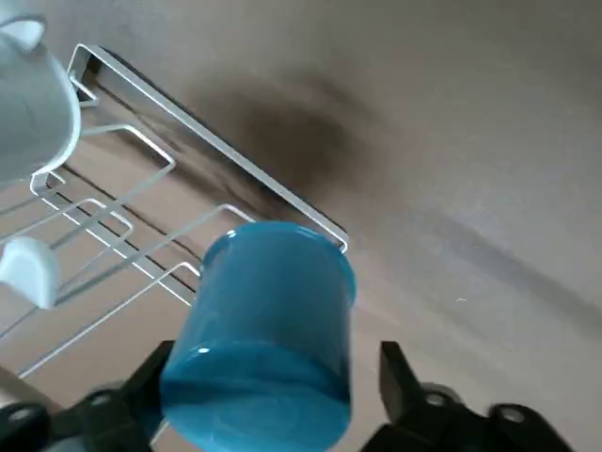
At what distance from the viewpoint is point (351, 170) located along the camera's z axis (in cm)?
24.6

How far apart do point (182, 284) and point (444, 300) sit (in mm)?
212

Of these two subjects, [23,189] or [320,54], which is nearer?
[320,54]

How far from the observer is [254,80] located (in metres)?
0.236

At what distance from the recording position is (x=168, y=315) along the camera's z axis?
330mm

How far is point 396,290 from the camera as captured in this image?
273 millimetres

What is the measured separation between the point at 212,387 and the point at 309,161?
0.172 m

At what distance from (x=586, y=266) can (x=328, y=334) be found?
214 millimetres

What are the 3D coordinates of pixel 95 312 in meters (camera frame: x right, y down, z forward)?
(-0.199, 0.078, 0.348)

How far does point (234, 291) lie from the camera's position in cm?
12.5

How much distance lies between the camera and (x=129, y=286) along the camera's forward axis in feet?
1.070

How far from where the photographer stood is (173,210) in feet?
0.939

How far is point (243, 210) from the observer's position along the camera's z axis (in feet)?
0.898

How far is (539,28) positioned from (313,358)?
0.211 m

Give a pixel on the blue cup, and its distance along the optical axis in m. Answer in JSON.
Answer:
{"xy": [269, 339], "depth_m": 0.106}

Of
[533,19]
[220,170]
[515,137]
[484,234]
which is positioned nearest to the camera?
[533,19]

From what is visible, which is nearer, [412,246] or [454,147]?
[454,147]

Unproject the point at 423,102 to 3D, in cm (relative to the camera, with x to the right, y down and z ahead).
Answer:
(7.3, -7.8, 22.0)
